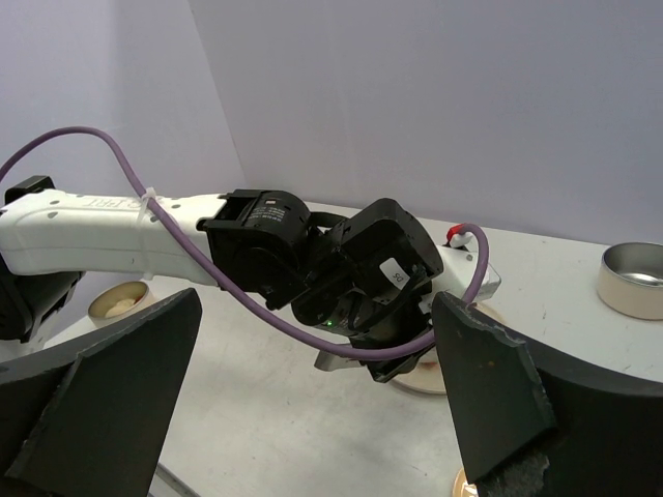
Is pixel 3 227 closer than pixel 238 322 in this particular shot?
Yes

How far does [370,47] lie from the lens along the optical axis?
2.642ft

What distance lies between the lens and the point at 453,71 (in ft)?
2.437

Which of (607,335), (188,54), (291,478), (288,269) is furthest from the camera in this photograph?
(188,54)

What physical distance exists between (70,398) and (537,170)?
32.40 inches

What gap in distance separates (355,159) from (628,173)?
0.542 m

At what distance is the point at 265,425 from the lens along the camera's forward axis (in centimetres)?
55.4

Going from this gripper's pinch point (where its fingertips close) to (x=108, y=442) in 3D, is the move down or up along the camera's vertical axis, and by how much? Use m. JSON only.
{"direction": "down", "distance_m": 0.026}

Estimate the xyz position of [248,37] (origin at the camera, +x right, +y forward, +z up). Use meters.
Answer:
(-0.197, 0.950, 0.512)

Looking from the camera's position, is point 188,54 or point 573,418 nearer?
point 573,418

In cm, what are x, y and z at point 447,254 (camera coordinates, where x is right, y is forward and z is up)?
(10.1, 35.6, 0.0)

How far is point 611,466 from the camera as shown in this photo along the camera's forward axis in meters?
0.059

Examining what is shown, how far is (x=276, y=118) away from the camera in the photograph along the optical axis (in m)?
1.042

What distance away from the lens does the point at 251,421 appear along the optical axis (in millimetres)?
562

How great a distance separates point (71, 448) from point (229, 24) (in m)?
1.072

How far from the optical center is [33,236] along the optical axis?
313 millimetres

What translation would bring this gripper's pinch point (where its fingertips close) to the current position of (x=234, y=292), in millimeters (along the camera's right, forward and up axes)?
(-62, 138, -10)

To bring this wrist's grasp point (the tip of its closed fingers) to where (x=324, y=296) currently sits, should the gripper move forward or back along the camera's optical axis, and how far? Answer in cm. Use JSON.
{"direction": "forward", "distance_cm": 16.7}

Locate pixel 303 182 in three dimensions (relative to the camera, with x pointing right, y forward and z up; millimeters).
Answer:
(-79, 1120, 198)

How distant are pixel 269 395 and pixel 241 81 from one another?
0.793 m

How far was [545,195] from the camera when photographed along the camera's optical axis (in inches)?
30.17

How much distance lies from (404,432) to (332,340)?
201mm

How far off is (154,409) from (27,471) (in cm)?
4.5

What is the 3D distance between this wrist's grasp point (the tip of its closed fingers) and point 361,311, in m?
0.182

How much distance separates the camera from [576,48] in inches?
24.42

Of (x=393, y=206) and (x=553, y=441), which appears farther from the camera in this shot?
(x=393, y=206)

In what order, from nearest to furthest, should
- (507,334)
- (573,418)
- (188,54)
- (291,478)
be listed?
(573,418) < (507,334) < (291,478) < (188,54)
